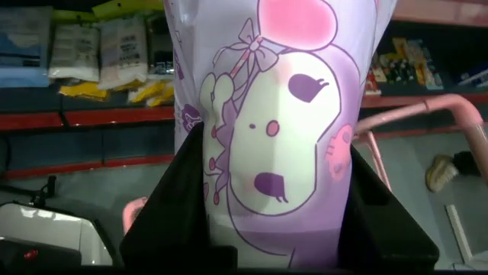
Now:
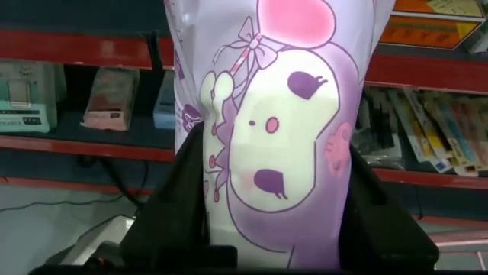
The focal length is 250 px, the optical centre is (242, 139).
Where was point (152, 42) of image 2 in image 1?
out of view
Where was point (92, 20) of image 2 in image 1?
out of view
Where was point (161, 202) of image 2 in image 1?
on the gripper
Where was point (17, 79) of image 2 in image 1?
out of view
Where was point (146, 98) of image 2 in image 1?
out of view
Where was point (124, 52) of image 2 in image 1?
out of view
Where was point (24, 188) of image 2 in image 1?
out of view
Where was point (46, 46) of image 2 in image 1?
out of view
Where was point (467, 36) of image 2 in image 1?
out of view
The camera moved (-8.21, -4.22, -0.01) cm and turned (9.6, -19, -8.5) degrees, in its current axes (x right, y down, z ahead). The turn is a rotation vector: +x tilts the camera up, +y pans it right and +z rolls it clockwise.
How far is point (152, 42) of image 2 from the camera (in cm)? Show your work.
In image 1: out of view, so can't triangulate
Estimated depth ≈ 32.1 cm
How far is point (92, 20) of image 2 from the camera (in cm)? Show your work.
In image 1: out of view, so can't triangulate
Estimated depth ≈ 32.5 cm
